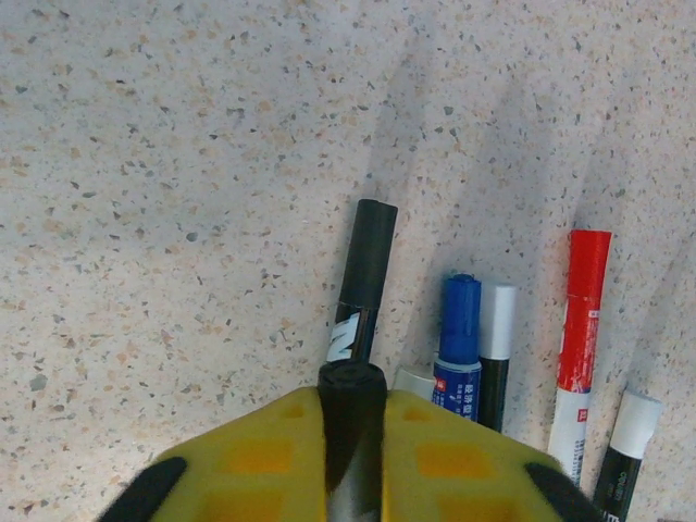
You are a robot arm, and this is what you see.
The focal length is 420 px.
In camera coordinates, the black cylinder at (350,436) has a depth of 86 mm.
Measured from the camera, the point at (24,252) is 122 mm away.
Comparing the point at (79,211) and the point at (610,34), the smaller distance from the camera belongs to the point at (79,211).
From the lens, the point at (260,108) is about 143 mm away.
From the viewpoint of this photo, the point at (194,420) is 145 mm away.
